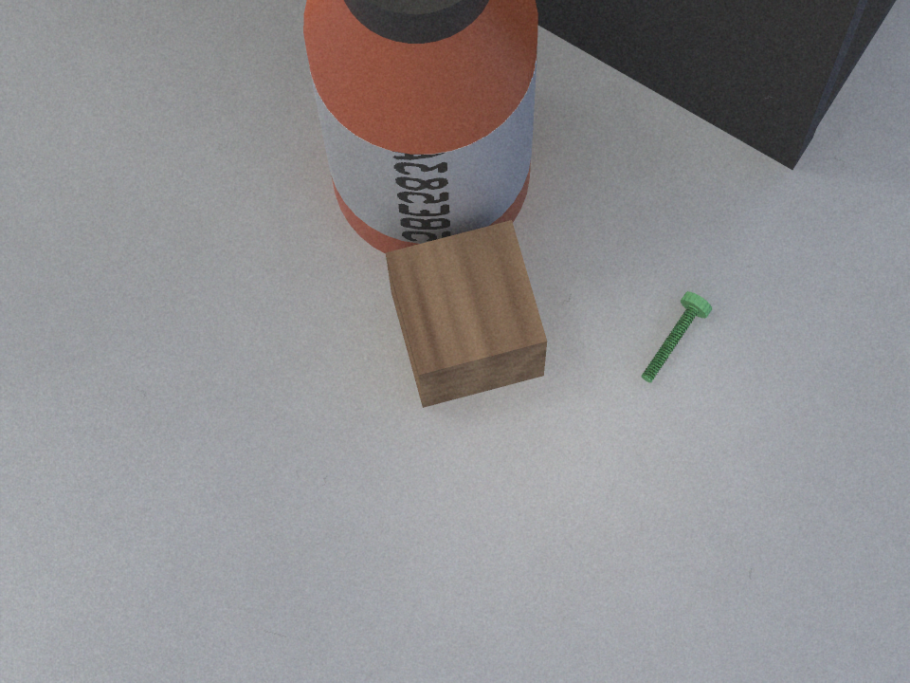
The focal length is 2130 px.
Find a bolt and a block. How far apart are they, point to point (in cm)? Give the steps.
Bolt: at (692, 311), depth ≈ 48.8 cm
Block: at (467, 313), depth ≈ 46.4 cm
Offset in the image plane ≈ 5.2 cm
Depth offset = 48.8 − 46.4 = 2.4 cm
Straight-line distance = √(offset in the image plane² + depth offset²) = √(5.2² + 2.4²) = 5.7 cm
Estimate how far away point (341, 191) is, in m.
0.480
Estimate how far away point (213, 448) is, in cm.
48.6
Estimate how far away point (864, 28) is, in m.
0.502
